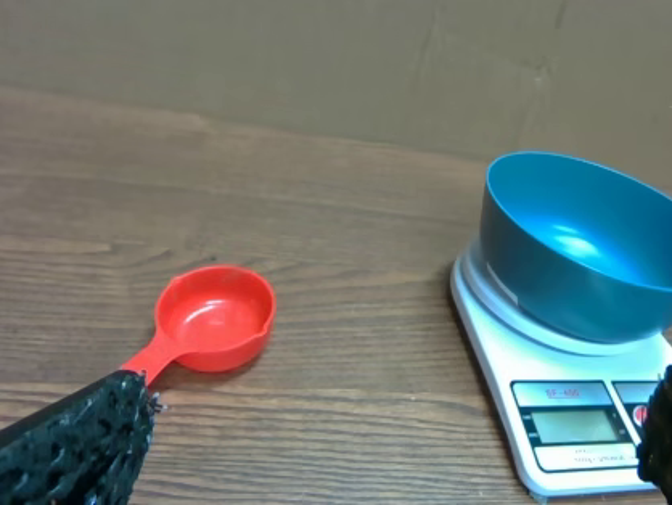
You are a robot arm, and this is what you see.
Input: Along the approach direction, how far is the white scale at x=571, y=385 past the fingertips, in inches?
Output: Still 6.8 inches.
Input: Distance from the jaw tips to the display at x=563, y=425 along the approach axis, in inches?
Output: I'd say 5.6 inches.
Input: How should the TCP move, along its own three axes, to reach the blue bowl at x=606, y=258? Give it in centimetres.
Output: Measured from the fingertips in the tool frame, the blue bowl at x=606, y=258 lies 16.2 centimetres to the right, 14.4 centimetres down and 29.6 centimetres forward.
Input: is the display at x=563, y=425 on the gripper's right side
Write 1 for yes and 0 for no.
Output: 1
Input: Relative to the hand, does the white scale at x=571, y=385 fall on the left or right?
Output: Right for the white scale at x=571, y=385.
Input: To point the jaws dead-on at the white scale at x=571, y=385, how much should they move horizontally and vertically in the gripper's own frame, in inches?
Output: It's 4.0 inches to the right and 6.4 inches down.
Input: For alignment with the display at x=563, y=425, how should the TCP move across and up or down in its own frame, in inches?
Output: To center the display at x=563, y=425 on the tool axis, the gripper moves 3.5 inches to the right and 6.5 inches down.
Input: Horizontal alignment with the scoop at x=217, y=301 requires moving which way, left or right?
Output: Easy: left.
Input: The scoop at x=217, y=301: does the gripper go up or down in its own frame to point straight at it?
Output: To aim directly at the scoop at x=217, y=301, the end effector must shift, in its own frame, down.
